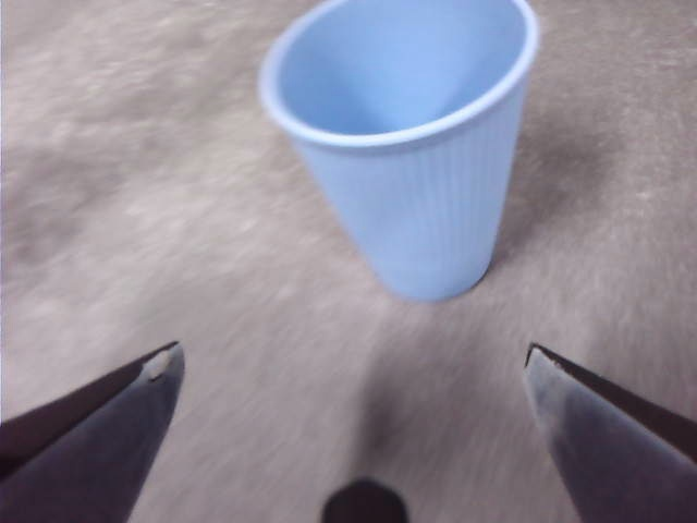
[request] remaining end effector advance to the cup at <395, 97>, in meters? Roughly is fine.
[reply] 0.09 meters
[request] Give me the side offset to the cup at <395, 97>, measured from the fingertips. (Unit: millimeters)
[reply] right 15 millimeters
